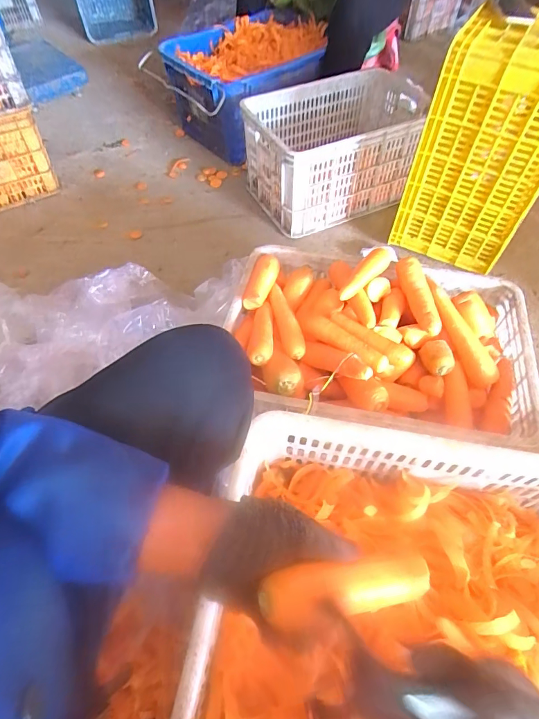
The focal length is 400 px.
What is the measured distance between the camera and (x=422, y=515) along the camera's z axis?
58.6cm

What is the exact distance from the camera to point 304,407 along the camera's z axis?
2.028 feet

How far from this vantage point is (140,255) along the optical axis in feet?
4.107

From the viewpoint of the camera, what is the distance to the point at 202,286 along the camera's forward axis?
1038 millimetres

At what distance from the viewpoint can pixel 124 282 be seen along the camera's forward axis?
0.927m

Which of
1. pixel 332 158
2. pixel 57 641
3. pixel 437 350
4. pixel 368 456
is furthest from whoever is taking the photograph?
pixel 332 158

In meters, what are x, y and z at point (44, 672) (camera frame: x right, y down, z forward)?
(-0.135, 0.188, 0.242)

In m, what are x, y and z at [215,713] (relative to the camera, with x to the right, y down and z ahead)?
(-0.059, 0.386, 0.440)

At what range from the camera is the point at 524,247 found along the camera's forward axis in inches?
48.65

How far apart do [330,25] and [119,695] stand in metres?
1.928

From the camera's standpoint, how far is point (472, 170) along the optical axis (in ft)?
3.183

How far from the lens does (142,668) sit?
609 millimetres

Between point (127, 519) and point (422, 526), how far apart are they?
0.458 metres

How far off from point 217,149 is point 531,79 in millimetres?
1050

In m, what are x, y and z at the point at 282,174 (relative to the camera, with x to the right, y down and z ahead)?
(0.036, -0.524, 1.146)

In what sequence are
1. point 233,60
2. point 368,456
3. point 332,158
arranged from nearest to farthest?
point 368,456 < point 332,158 < point 233,60

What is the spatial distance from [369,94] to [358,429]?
1304mm

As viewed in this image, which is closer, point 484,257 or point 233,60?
point 484,257

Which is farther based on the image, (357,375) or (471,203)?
(471,203)

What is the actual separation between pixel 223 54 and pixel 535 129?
3.987 ft

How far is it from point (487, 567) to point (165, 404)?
0.498 meters

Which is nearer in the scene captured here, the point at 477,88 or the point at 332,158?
the point at 477,88

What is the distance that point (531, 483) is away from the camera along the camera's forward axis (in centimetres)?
56.9
